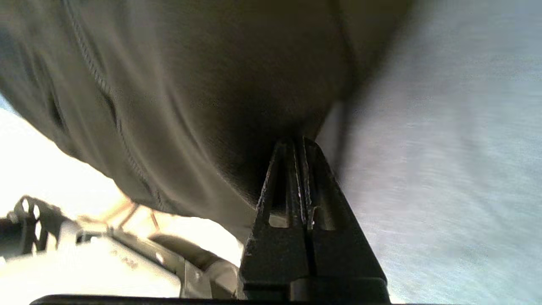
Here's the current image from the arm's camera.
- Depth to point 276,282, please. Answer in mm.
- 65 mm
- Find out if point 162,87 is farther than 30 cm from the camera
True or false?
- false
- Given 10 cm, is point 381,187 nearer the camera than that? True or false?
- false
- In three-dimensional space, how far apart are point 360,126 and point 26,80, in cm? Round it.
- 30 cm
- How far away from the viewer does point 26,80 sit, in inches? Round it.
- 10 in
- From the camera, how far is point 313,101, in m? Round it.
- 0.12 m
